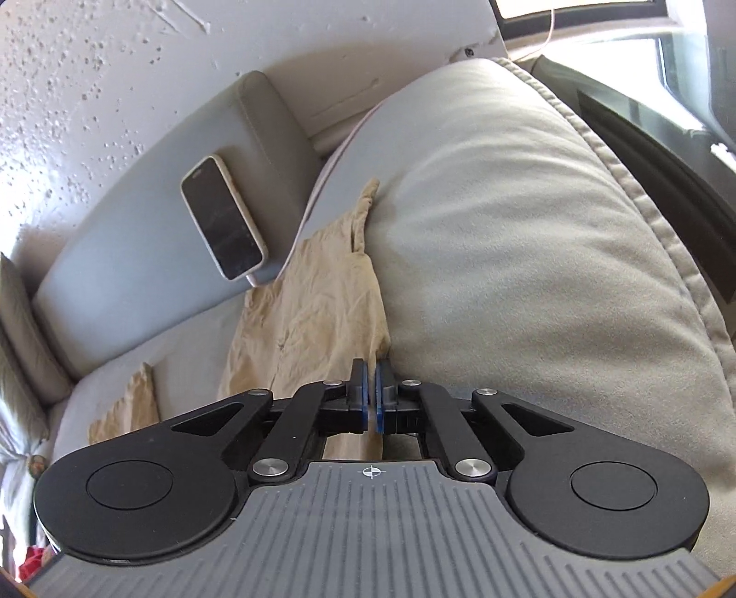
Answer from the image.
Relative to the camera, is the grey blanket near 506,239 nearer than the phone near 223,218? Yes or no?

yes

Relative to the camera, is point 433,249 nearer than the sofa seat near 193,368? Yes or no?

yes

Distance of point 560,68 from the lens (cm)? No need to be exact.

around 38cm

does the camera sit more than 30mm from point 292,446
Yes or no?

yes

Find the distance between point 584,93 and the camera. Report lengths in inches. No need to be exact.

around 14in

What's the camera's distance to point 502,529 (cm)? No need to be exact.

around 4cm

